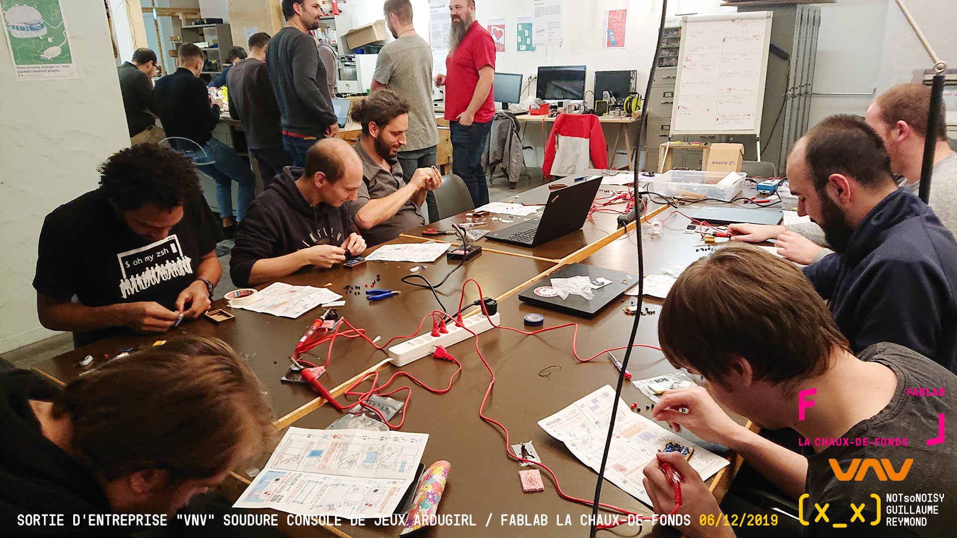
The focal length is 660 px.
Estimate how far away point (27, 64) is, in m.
2.72
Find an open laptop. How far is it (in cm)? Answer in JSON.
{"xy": [553, 216], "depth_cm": 222.8}
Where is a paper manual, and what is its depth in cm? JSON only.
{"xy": [336, 473], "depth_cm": 115.0}
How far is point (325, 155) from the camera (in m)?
2.14
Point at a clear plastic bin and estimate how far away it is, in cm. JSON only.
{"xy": [700, 184], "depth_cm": 294.7}
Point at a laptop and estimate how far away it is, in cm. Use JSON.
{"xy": [577, 301], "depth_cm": 173.0}
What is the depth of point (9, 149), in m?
2.74
